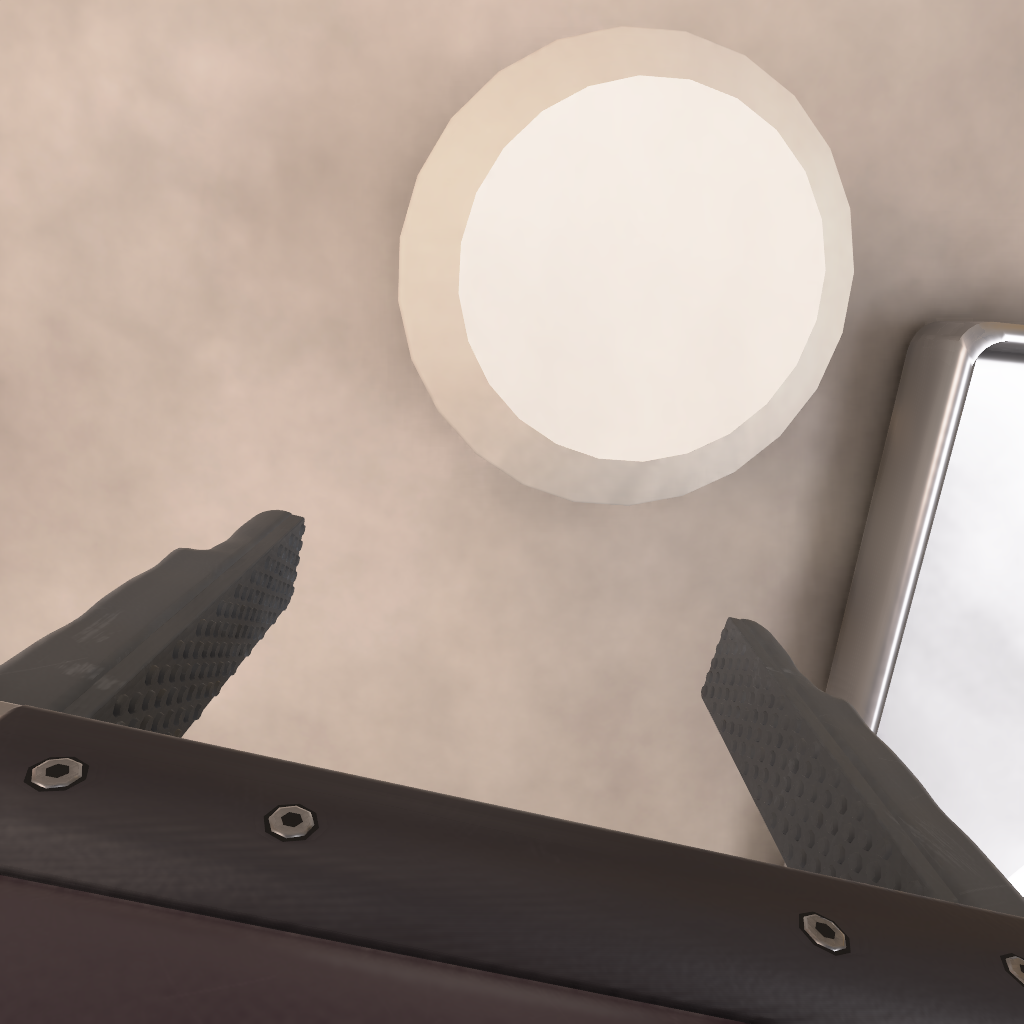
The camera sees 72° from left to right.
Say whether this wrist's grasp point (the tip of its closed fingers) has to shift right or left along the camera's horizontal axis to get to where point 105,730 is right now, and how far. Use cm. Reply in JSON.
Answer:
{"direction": "left", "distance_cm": 3.9}

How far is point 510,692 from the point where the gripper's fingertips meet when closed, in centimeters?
13.0

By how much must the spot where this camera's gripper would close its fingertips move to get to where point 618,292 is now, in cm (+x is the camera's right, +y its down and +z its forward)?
(2.1, -6.7, -4.9)

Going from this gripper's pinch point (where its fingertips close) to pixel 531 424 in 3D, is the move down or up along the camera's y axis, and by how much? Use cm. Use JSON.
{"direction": "up", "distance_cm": 4.3}

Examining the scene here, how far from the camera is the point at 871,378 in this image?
0.880 ft

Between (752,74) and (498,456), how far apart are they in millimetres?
91

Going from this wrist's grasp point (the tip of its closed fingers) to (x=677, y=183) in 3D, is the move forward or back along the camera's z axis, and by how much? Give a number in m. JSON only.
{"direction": "back", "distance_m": 0.054}

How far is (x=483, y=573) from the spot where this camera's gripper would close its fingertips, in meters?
0.106

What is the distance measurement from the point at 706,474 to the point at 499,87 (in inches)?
3.56

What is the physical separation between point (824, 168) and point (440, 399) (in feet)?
0.297

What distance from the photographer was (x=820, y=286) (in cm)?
13.5

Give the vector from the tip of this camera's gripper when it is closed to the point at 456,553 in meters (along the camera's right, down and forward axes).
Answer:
(-0.022, -0.008, 0.103)

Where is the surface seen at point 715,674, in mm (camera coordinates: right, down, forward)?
(52, 42, 181)

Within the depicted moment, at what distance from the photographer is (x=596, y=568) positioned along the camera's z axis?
0.288 meters

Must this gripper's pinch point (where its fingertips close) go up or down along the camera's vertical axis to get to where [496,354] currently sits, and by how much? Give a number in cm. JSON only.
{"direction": "up", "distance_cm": 5.6}

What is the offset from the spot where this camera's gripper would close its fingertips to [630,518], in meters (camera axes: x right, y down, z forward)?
(0.048, -0.023, 0.099)

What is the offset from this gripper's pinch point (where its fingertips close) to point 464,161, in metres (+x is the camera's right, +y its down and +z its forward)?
(-0.009, -0.093, -0.047)

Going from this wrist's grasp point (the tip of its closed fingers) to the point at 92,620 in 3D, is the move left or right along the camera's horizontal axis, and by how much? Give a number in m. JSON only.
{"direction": "left", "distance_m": 0.063}

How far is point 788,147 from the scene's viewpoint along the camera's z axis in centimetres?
12.9

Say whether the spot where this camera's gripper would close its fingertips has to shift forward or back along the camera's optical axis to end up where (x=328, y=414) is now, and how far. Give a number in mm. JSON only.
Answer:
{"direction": "forward", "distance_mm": 88}
